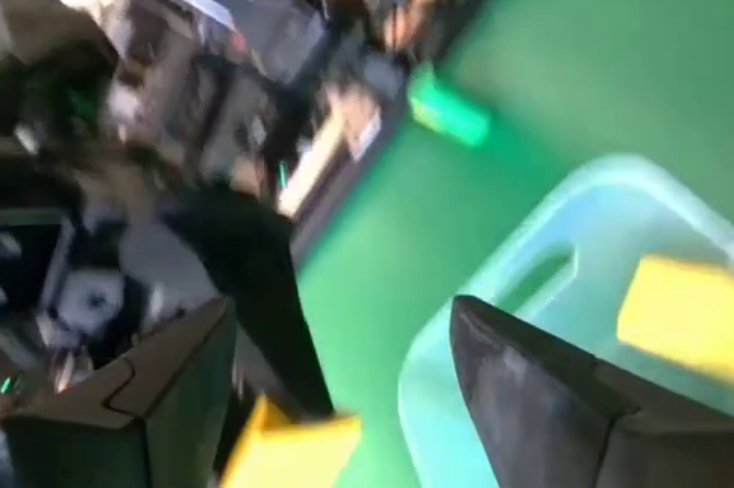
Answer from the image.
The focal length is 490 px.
How far does the arm still need to advance before the fingertips are even with the yellow block seen at column 692, row 311 in metres?
0.060 m
Determine whether the yellow block seen at column 692, row 311 is positioned to the right of the gripper in the frame. Yes or no?
yes
